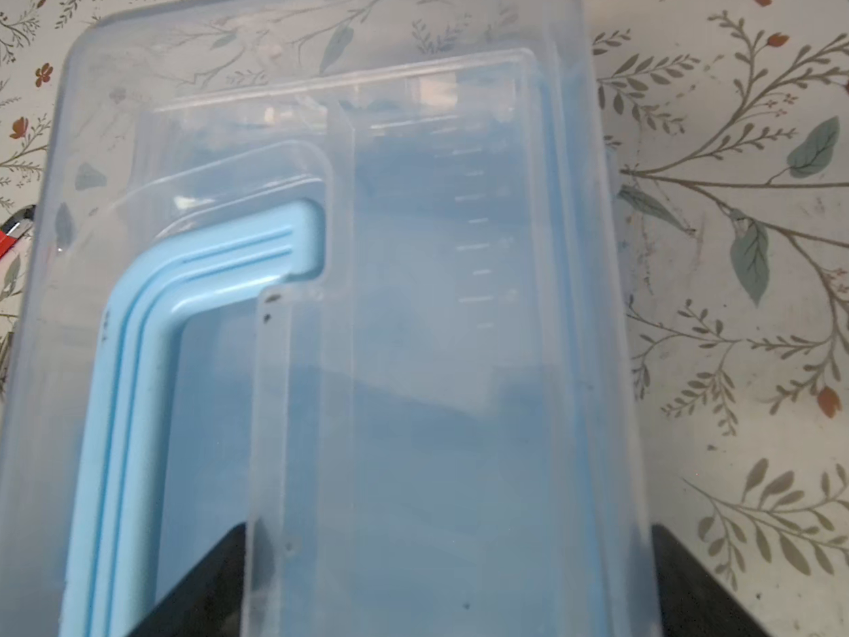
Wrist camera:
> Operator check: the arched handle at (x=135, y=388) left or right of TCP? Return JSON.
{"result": "left"}
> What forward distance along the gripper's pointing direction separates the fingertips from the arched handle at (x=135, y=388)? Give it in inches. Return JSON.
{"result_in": 0.7}
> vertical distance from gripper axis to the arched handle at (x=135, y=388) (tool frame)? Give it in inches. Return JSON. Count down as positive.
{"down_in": -1.0}
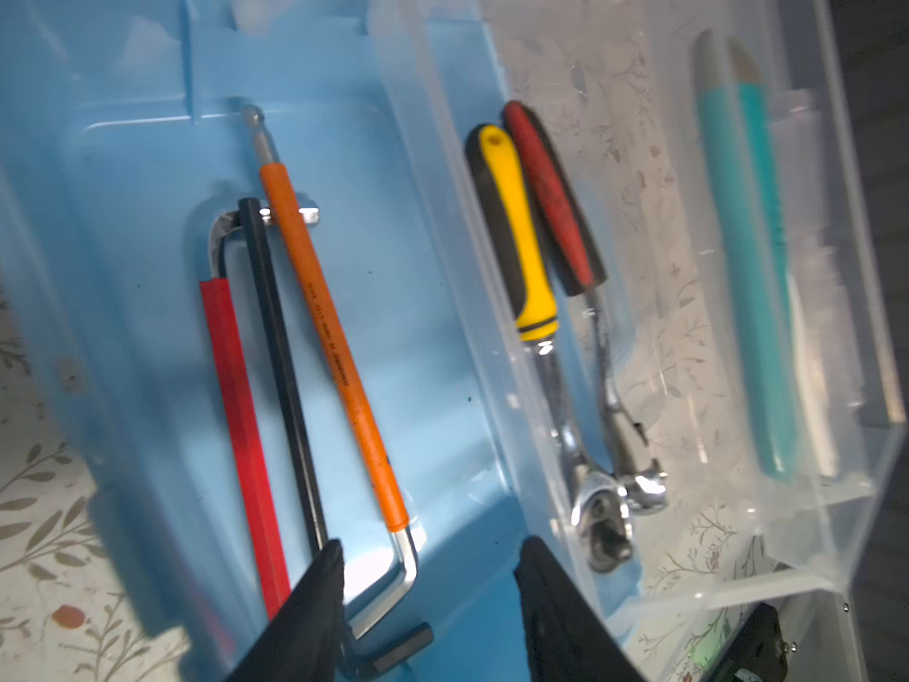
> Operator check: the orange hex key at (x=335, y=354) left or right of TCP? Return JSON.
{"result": "left"}
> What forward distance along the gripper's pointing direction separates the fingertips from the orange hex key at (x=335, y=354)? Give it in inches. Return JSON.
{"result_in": 3.5}
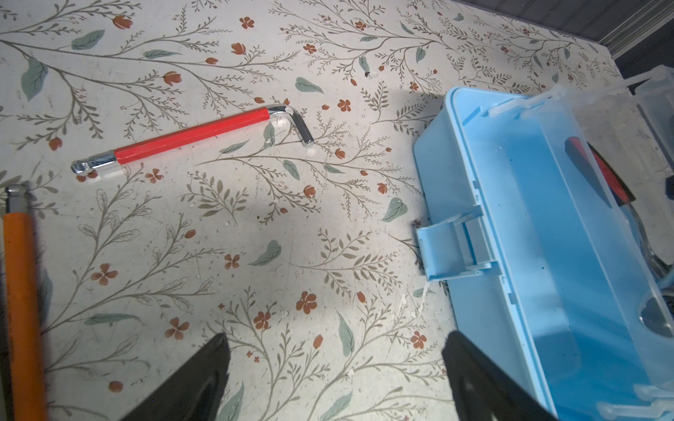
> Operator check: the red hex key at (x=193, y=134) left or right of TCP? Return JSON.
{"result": "left"}
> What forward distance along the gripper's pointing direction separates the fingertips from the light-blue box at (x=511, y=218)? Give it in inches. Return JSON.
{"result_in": 7.2}
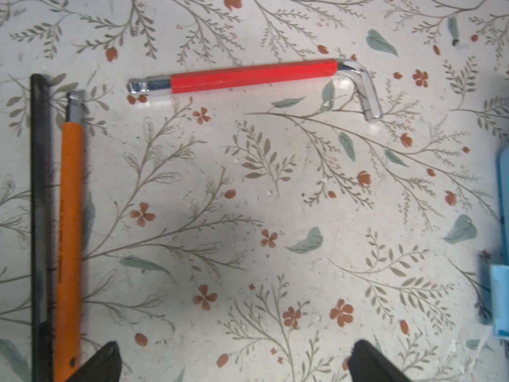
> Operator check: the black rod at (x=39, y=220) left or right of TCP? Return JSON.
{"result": "left"}
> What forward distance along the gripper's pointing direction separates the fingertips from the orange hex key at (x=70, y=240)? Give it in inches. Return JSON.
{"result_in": 2.3}
